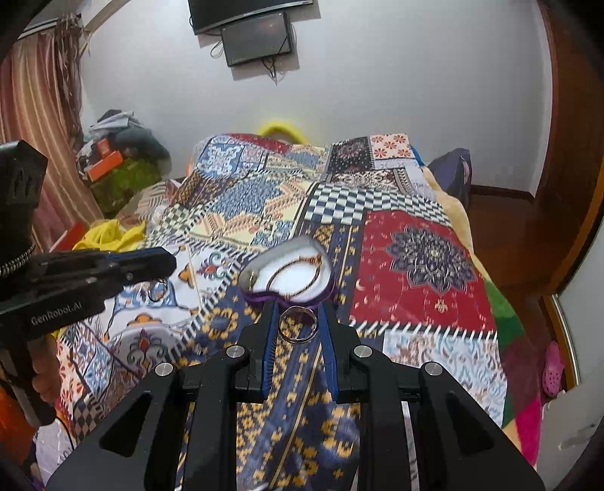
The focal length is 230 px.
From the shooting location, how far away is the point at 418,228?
287 millimetres

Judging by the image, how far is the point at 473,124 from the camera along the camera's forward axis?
3.295ft

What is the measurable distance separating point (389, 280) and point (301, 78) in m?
1.334

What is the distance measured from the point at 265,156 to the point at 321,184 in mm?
288

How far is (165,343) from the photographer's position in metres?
0.197

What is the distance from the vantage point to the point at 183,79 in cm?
111.8

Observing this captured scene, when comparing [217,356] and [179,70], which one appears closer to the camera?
[217,356]

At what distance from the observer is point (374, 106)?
1.122 meters

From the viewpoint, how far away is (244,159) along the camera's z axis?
63.2 centimetres

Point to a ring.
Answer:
[297,324]

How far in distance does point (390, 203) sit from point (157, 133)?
178.9 centimetres

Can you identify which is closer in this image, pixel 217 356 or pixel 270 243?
pixel 217 356

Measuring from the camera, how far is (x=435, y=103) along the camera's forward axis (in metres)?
1.005

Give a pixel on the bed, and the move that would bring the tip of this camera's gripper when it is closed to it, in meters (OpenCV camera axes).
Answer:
[423,264], offset (0.141, -0.020, 0.101)

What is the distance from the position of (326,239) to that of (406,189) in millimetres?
303

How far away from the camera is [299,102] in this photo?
1.189 metres

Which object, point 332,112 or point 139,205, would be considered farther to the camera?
point 332,112

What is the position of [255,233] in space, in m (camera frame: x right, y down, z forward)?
(-0.058, -0.023, 0.337)

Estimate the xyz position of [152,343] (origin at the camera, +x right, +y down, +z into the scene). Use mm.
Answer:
(-144, 95, 190)

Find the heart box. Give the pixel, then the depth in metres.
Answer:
(291, 270), 0.249 metres
